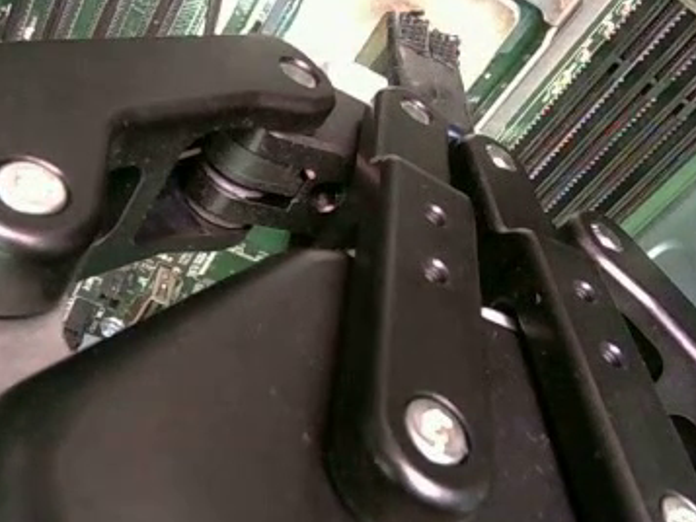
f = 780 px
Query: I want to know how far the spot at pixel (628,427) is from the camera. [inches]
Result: I'd say 3 in.
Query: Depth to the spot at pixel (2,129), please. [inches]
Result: Close to 3 in.
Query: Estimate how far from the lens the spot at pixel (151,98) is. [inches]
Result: Roughly 4 in from the viewpoint.
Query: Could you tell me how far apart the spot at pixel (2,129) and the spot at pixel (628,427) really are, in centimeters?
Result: They're about 7 cm apart.
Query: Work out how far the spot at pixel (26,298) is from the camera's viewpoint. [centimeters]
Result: I'd say 7 cm.
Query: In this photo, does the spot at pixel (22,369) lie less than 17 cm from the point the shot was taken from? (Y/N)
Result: Y.
